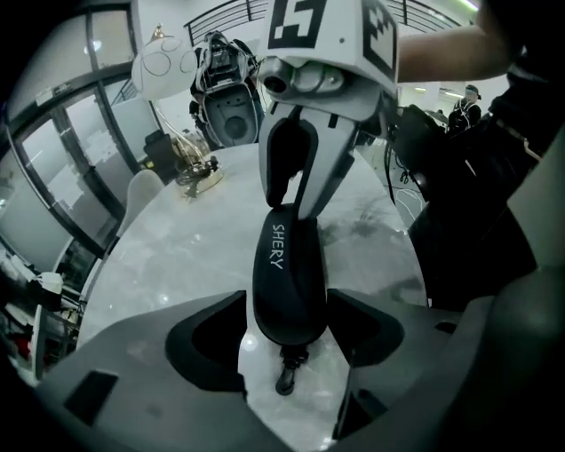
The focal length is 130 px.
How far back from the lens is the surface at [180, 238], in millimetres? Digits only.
216
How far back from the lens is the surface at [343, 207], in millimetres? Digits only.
218
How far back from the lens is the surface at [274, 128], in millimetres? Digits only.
118
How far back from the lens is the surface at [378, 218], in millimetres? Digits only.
192
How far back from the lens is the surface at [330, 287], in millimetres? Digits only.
142
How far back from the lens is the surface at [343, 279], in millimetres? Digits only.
145
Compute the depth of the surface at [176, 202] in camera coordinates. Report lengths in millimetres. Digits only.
301
